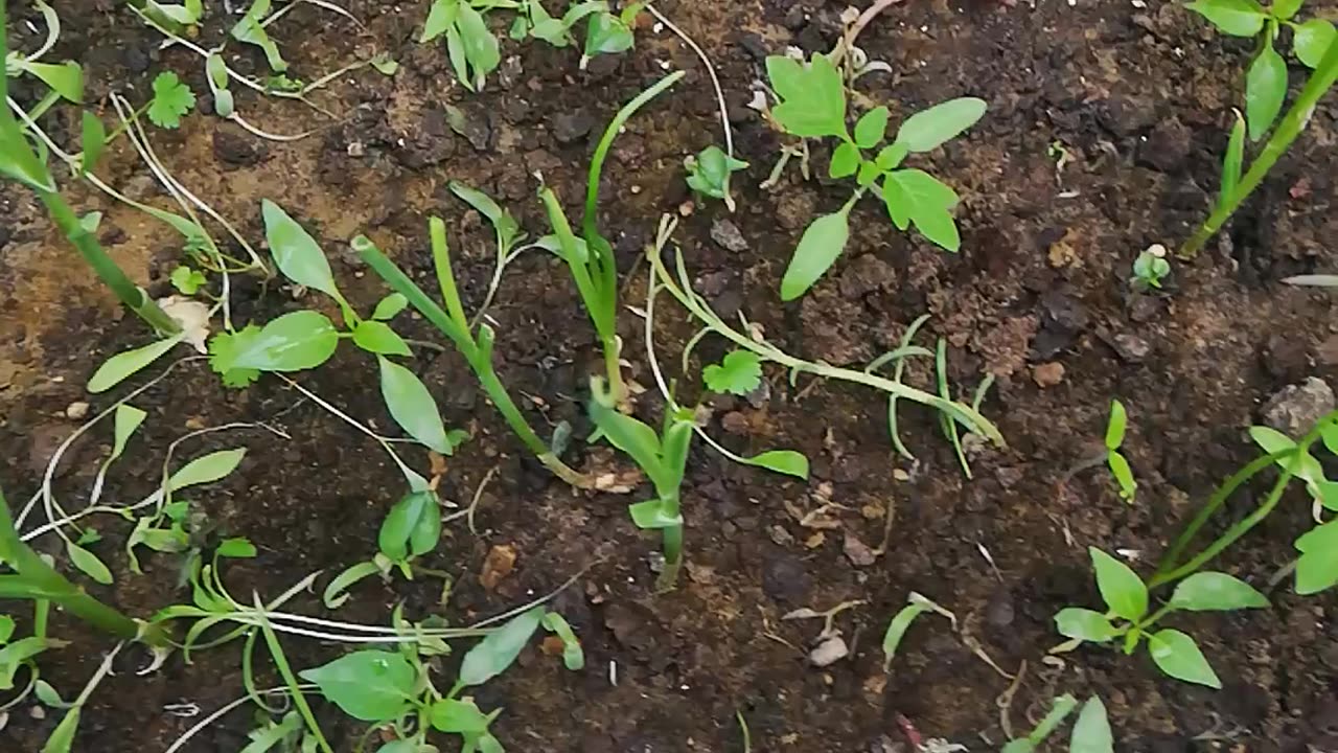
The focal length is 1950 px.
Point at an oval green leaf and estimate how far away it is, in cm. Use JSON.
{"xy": [815, 253], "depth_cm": 43.8}
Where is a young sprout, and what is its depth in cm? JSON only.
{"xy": [871, 175], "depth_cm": 43.2}
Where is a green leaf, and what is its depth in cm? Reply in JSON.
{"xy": [281, 344], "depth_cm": 40.2}
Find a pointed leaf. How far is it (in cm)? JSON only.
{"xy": [129, 363], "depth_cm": 45.0}
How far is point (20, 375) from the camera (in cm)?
46.1
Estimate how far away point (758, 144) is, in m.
0.48
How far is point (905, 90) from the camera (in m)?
0.48
